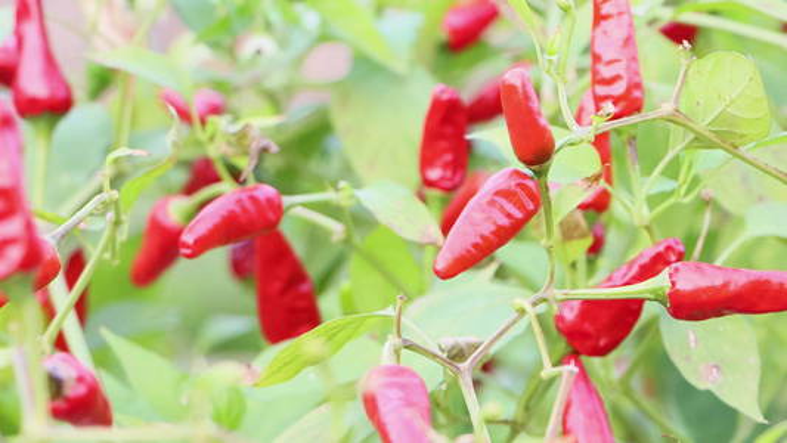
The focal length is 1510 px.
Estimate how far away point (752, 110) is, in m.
0.383
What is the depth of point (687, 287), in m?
0.368
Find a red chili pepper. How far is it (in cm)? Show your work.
Pixel: (614, 313)
Endpoints: (572, 346), (678, 239)
Apparent span = √((678 - 572)² + (346 - 239)²) = 151 px
Real span ≈ 4.0 cm
Distance = focal length · real span / apparent span = 1510 · 4.0 / 151 = 40.0 cm
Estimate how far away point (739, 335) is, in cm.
40.6
